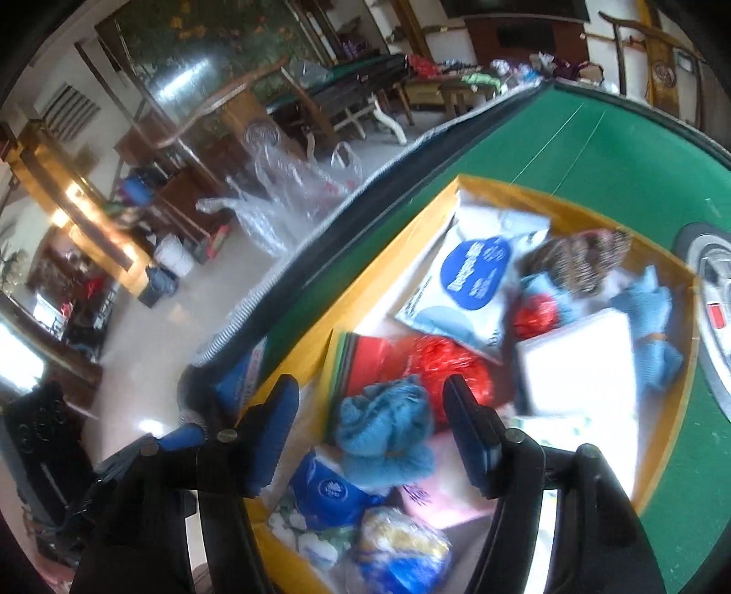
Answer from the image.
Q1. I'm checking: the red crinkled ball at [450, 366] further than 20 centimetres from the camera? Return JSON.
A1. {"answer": false}

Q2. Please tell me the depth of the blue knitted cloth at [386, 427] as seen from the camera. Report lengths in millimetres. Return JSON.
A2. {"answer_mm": 108}

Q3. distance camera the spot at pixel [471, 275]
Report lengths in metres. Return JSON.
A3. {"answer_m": 0.172}

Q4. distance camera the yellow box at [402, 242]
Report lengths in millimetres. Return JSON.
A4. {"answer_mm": 198}

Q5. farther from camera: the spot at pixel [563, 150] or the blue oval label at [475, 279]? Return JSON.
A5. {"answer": "spot at pixel [563, 150]"}

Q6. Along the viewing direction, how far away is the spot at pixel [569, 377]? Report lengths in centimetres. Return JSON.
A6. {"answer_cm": 10.1}

